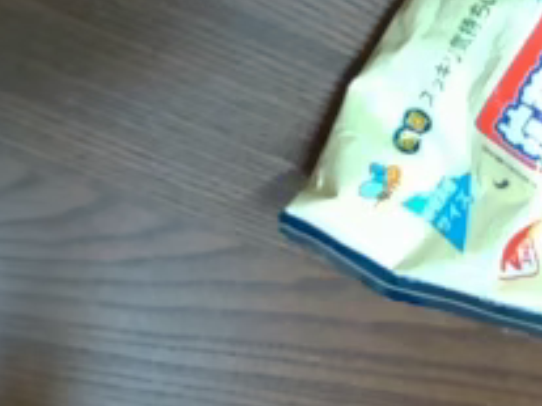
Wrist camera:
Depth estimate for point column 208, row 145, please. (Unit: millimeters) 347 millimeters.
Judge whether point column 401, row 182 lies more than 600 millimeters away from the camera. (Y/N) N.
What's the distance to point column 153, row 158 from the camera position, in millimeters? 346 millimeters.
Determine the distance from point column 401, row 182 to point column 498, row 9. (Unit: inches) 3.0 inches.
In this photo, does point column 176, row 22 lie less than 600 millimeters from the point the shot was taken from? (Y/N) Y.
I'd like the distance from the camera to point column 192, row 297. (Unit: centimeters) 37.3 centimeters.
